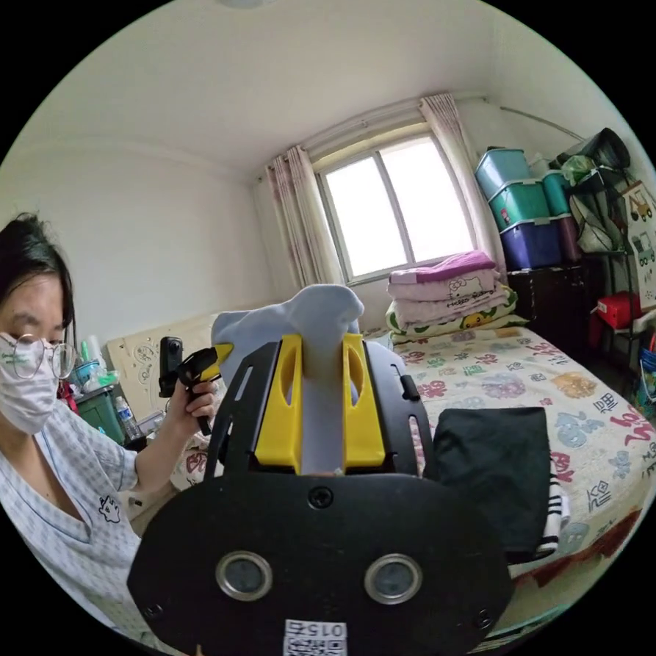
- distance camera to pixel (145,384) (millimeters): 1076
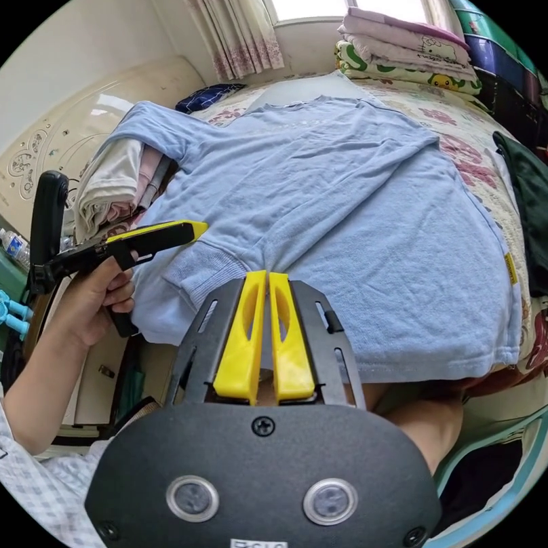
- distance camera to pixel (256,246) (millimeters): 205
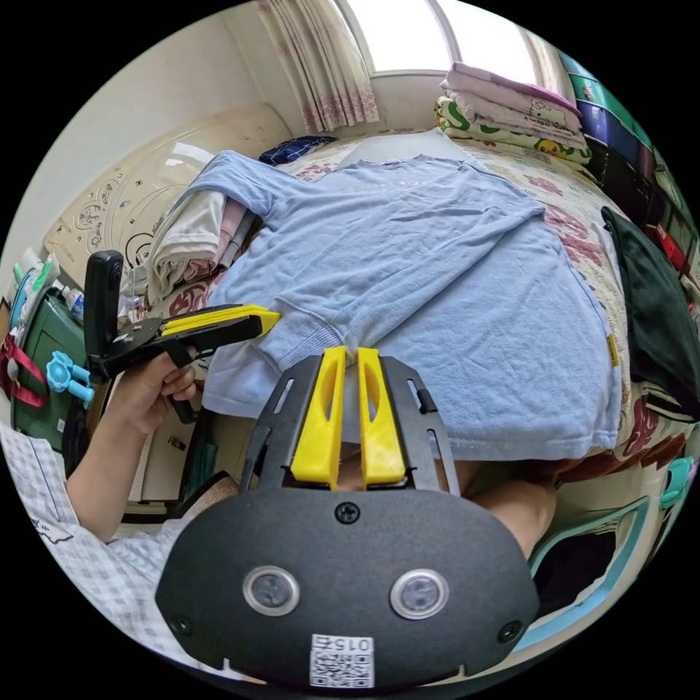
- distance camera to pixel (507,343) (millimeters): 164
